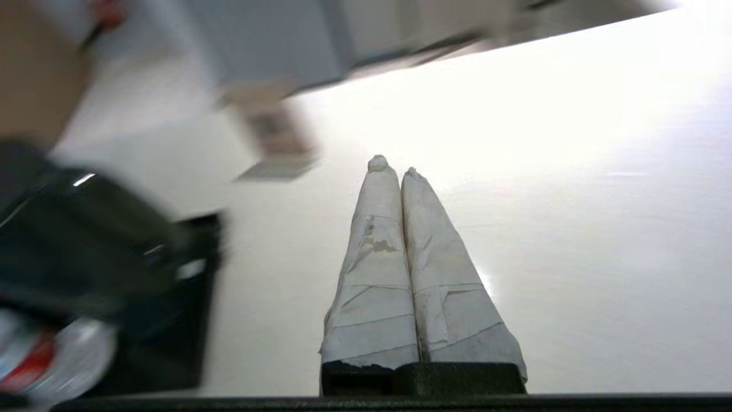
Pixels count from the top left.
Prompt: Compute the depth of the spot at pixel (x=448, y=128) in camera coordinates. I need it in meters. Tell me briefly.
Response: Approximately 0.58 m.

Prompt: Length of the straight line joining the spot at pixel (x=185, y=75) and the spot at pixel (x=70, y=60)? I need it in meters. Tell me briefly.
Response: Just about 0.82 m.

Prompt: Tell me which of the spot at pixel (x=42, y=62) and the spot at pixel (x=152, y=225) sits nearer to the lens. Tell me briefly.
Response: The spot at pixel (x=152, y=225) is closest.

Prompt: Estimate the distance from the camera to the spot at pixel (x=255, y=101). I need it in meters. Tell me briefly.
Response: Looks like 0.50 m.

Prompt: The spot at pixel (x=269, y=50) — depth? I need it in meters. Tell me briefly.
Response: Maybe 1.66 m.

